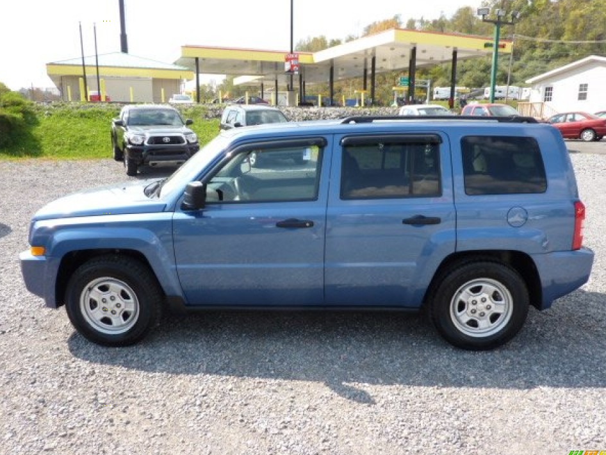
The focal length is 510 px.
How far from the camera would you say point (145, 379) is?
12.2 feet

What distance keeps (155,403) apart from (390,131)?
2654 millimetres

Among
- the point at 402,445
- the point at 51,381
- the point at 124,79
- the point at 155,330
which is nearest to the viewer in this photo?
the point at 402,445

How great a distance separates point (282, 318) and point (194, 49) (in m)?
32.5

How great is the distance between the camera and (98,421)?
3229mm

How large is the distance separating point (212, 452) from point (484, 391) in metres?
1.91

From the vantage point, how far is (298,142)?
402cm

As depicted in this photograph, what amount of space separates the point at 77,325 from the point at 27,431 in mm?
1134

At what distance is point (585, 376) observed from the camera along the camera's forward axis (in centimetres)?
374

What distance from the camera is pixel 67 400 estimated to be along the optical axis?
345 cm

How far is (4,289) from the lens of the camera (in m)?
5.50

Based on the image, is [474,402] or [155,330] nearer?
[474,402]

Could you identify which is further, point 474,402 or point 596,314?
point 596,314

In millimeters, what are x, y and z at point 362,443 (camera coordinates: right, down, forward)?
(354, 1289, 3006)

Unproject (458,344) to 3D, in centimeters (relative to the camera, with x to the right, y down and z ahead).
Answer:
(126, 95, 408)

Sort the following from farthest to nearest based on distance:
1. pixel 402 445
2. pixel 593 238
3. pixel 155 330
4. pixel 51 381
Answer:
pixel 593 238 > pixel 155 330 > pixel 51 381 > pixel 402 445

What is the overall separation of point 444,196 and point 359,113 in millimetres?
22750

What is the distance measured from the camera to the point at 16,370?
3835mm

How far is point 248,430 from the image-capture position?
3129mm

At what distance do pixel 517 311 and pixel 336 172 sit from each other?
5.93 ft

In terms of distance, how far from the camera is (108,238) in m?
3.95

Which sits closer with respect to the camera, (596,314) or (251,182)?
(251,182)

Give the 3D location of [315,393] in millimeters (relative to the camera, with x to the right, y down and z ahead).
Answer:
(88, 1164, 3523)
